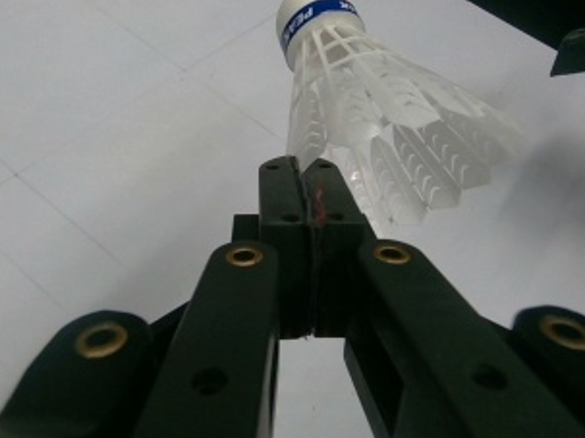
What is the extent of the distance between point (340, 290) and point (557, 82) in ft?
1.23

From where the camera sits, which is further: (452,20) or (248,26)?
(452,20)

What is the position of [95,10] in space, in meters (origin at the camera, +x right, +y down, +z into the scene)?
(-0.132, -0.140, 0.274)

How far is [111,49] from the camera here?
0.852 ft

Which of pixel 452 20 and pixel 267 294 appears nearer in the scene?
pixel 267 294

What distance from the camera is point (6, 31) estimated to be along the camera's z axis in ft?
0.81

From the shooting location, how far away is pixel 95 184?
0.21 meters

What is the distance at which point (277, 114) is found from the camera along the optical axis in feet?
0.87

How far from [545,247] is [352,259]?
0.756 ft

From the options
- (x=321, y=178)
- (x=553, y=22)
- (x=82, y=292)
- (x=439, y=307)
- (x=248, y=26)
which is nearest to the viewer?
(x=439, y=307)

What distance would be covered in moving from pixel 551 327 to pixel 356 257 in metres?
0.03

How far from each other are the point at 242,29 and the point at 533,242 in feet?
0.79

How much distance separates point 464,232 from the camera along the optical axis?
254 millimetres

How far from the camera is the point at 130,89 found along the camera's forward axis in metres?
0.25

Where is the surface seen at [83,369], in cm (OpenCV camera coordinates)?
(-2.8, 2.0, 5.4)

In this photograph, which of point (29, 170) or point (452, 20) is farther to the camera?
point (452, 20)

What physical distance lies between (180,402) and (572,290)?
26.9cm

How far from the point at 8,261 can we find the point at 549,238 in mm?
300

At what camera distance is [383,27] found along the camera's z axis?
0.35m

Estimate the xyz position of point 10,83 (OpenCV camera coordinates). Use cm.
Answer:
(-15.9, -7.6, 22.7)

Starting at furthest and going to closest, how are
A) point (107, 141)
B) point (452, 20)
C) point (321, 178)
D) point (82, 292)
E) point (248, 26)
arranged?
point (452, 20) → point (248, 26) → point (107, 141) → point (82, 292) → point (321, 178)

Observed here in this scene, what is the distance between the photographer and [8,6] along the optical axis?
25.6cm

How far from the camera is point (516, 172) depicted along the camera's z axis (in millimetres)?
292
